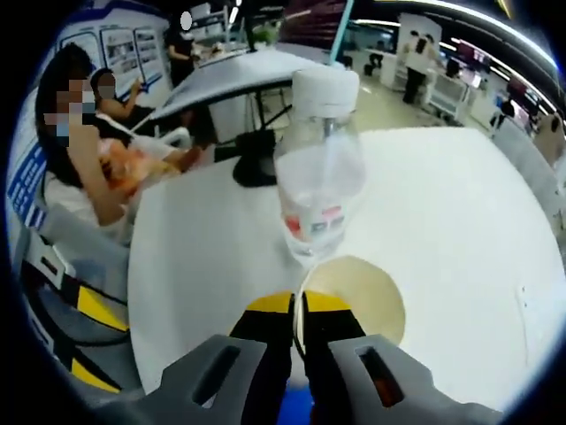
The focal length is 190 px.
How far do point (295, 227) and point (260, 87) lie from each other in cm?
17.2

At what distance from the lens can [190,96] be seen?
18.0 centimetres

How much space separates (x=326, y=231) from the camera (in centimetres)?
12.3

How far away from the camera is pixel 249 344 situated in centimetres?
5.2

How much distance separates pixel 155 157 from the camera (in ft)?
1.59

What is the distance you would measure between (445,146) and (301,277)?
470mm

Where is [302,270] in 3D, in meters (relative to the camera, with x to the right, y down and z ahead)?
(0.012, 0.065, 0.188)

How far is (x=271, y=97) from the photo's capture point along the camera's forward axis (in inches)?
83.25

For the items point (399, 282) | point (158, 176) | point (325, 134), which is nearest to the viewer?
point (325, 134)

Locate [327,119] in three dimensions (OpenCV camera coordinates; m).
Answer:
(0.016, -0.039, 0.076)

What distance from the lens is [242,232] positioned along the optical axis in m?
0.22

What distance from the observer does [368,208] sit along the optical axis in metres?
0.23

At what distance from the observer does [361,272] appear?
0.11 metres

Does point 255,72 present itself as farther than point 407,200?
No

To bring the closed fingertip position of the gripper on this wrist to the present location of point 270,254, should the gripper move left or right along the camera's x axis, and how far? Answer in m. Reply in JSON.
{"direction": "left", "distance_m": 0.035}

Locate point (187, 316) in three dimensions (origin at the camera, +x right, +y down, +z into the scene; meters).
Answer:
(-0.112, 0.117, 0.155)

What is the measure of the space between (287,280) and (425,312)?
163mm

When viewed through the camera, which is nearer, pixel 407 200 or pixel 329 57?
pixel 329 57

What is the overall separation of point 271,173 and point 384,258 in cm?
18.1

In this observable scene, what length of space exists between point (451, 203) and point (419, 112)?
2.92 m

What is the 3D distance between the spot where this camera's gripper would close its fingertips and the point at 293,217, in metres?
0.05

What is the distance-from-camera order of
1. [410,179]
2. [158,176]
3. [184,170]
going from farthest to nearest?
1. [184,170]
2. [158,176]
3. [410,179]

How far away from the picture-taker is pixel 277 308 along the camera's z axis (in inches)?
3.21

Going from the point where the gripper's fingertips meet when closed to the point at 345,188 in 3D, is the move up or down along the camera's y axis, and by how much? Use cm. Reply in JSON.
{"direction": "up", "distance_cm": 6.6}

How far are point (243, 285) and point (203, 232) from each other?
0.09 m

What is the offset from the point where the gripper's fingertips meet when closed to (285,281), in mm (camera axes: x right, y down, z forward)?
(-18, 20, 54)

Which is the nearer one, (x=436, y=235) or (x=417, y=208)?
(x=436, y=235)
